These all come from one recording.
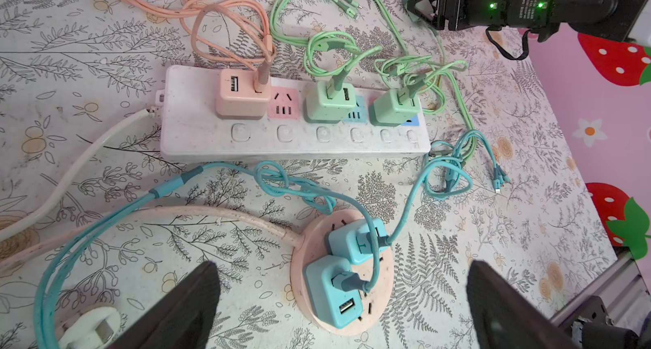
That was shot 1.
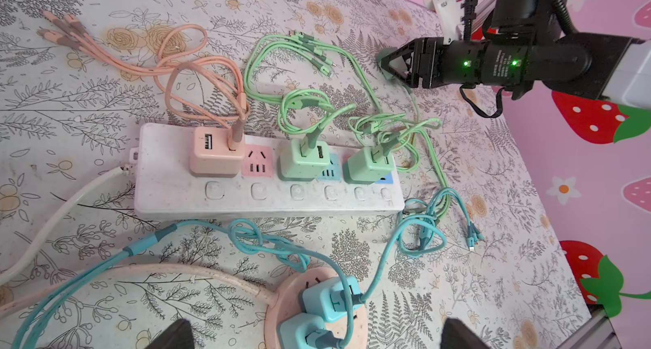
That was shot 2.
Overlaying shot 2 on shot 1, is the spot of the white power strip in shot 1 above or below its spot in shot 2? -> above
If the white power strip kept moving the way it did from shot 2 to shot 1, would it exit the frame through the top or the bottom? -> the top
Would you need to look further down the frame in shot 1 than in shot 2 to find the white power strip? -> no
